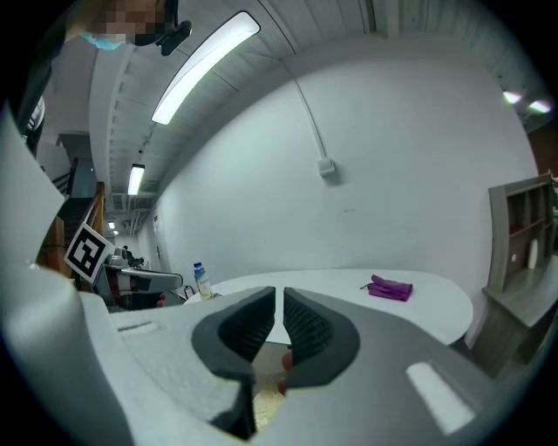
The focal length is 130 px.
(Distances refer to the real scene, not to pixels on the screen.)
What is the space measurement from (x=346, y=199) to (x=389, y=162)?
12.27 inches

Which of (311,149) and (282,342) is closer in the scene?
(282,342)

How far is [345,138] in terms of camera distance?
2.109ft

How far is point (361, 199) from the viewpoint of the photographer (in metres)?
0.634

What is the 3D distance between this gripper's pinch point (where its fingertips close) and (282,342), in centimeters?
31.9

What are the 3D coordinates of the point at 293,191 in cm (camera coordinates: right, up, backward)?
(7.8, 19.3, -81.9)

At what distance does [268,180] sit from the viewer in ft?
2.956

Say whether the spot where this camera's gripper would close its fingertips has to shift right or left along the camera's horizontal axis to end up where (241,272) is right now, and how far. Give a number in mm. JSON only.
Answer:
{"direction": "left", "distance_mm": 342}

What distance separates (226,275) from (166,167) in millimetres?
2502

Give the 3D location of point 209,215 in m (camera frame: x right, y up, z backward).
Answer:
(-0.740, 0.062, -1.273)

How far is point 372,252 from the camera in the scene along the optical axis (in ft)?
2.016

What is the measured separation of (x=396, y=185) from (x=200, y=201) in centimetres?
173.0

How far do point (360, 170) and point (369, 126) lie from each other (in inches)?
10.92

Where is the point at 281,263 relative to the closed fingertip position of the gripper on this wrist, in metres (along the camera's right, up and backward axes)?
(0.008, -0.237, -0.781)

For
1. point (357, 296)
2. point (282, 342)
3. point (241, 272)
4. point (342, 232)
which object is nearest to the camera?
point (282, 342)

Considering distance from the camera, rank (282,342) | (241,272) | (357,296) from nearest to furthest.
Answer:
1. (282,342)
2. (357,296)
3. (241,272)

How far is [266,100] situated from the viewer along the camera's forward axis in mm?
879

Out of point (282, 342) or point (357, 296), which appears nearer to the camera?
point (282, 342)

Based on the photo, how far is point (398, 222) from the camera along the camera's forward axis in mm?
545

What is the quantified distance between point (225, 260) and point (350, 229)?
43.11 inches

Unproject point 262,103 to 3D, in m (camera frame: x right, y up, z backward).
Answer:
(-0.155, 1.013, -0.897)

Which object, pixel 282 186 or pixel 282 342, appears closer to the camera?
pixel 282 342

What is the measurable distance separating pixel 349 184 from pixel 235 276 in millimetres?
1158

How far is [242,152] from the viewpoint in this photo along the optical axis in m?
1.015

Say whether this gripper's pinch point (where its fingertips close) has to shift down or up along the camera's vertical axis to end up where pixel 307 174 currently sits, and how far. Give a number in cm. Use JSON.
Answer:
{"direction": "up", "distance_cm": 34.0}

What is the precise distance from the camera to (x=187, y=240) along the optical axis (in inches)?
62.29

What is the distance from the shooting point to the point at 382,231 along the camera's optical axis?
0.589 metres
